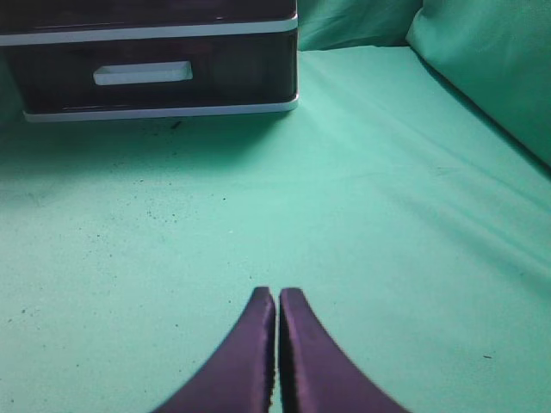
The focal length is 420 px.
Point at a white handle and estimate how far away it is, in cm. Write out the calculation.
Position in the image: (173, 70)
Endpoints: (94, 76), (191, 70)
Size in the image = √((191 - 94)² + (76 - 70)²) = 97 px
True size ≈ 9.9 cm
Depth = focal length · true size / size in the image = 420 · 9.9 / 97 = 42.9 cm
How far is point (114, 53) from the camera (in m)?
0.454
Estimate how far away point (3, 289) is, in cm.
30.5
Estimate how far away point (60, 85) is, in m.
0.480
